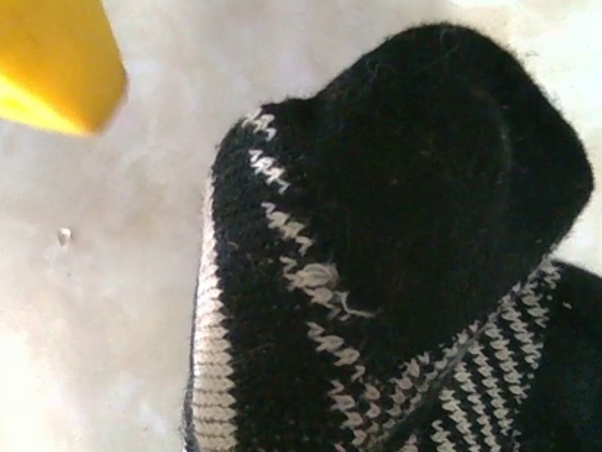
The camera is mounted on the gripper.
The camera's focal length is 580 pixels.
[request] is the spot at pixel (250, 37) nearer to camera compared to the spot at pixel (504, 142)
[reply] no
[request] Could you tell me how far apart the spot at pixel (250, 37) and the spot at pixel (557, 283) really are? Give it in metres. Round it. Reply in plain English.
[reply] The distance from the spot at pixel (250, 37) to the spot at pixel (557, 283) is 0.10 metres.
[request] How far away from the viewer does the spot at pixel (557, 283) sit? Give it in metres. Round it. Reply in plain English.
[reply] From the lens, the spot at pixel (557, 283) is about 0.12 metres away.
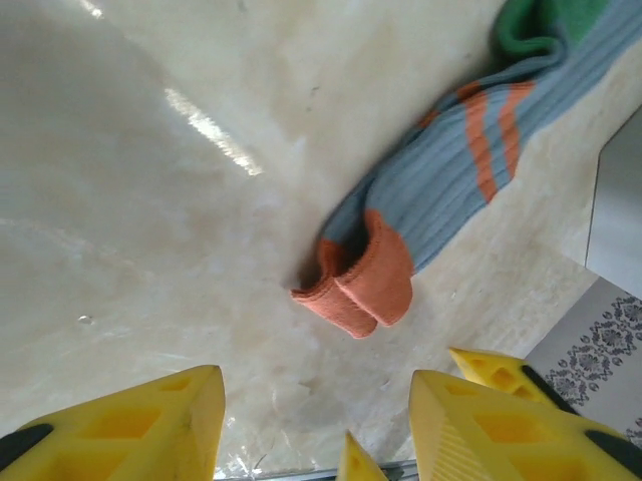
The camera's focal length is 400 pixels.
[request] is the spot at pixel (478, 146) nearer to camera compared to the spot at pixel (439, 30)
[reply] no
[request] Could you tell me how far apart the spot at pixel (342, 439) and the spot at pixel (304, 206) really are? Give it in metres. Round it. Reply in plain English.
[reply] The distance from the spot at pixel (342, 439) to the spot at pixel (304, 206) is 0.27 metres.
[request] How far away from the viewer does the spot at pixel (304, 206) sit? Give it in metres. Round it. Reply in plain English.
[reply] From the lens, the spot at pixel (304, 206) is about 0.16 metres away.
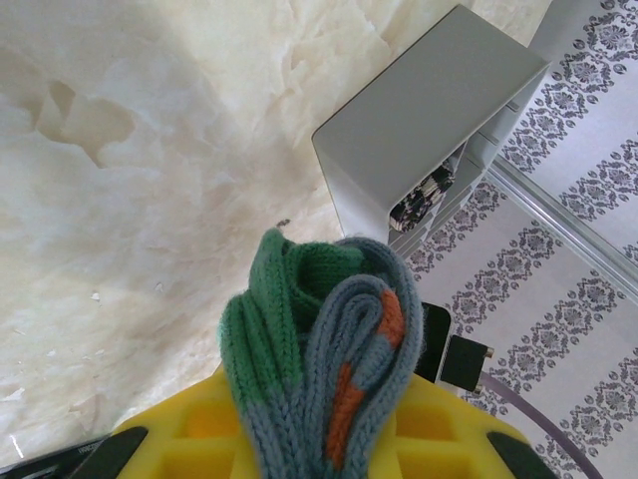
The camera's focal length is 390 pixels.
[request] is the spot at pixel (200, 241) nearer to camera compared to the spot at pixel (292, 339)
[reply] no
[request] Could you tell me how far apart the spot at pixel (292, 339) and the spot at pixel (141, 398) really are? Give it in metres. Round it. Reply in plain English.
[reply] The distance from the spot at pixel (292, 339) to the spot at pixel (141, 398) is 0.47 metres.
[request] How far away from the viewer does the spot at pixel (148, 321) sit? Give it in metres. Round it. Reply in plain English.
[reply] From the lens, the spot at pixel (148, 321) is about 0.32 metres away.
